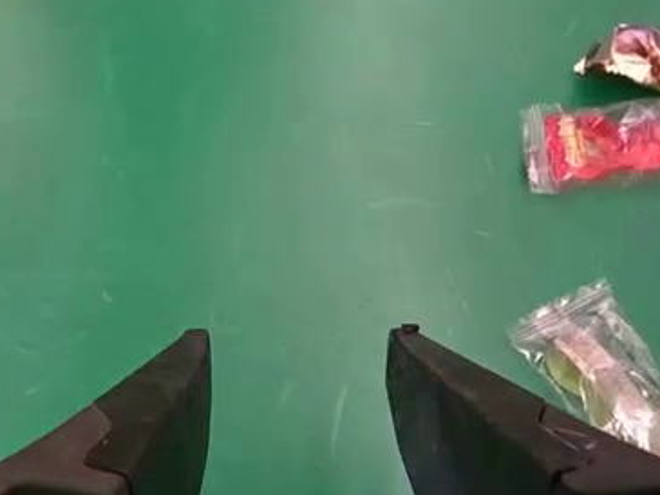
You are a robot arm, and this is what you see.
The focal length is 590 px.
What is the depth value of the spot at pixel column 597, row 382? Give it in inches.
7.9 in

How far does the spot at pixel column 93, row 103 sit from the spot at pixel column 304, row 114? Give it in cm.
9.5 cm

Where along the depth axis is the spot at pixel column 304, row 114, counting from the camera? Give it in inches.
9.8 in

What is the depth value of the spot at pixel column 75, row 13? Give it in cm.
27.2 cm

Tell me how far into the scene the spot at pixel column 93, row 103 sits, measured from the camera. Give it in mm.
251 mm

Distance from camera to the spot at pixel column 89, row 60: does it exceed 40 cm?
no

